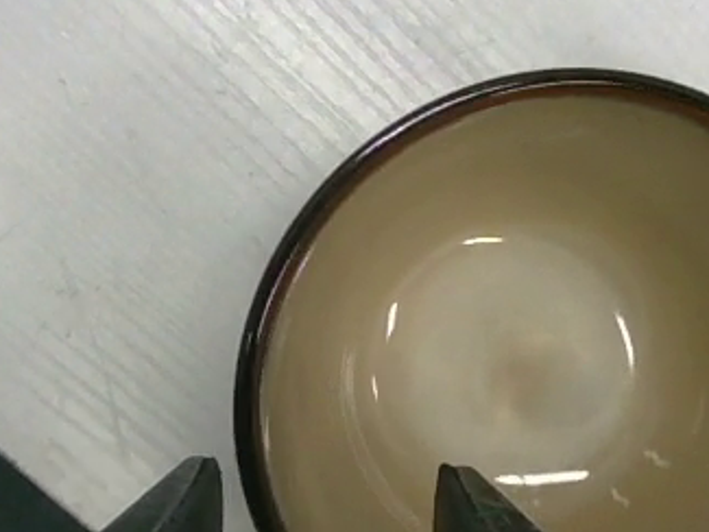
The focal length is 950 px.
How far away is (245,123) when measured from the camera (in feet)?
0.69

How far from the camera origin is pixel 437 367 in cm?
21.3

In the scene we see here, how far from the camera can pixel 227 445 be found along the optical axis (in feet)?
0.70

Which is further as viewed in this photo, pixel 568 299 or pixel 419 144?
pixel 568 299

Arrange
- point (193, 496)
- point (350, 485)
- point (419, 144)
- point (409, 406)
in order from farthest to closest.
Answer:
point (409, 406) > point (350, 485) > point (419, 144) > point (193, 496)

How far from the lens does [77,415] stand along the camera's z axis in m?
0.21

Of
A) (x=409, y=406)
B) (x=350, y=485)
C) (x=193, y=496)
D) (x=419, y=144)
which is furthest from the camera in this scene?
(x=409, y=406)

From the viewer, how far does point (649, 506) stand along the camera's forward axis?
0.639ft

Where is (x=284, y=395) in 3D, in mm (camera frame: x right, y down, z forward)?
(-12, 23, 164)

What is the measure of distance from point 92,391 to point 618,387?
118mm

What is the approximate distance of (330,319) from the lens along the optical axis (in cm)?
18.2

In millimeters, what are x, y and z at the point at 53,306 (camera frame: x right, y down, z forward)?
(-67, 9, 210)

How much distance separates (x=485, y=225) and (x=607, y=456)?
0.06 m

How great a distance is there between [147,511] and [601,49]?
15.1cm

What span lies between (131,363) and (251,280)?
0.108ft

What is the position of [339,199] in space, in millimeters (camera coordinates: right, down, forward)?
(-3, -10, 154)

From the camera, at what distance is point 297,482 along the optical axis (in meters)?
0.17

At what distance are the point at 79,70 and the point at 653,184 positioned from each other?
4.78 inches

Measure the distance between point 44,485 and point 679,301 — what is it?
14.5 centimetres

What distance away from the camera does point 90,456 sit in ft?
0.69

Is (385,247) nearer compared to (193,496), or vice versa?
(193,496)

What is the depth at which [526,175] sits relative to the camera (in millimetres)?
182
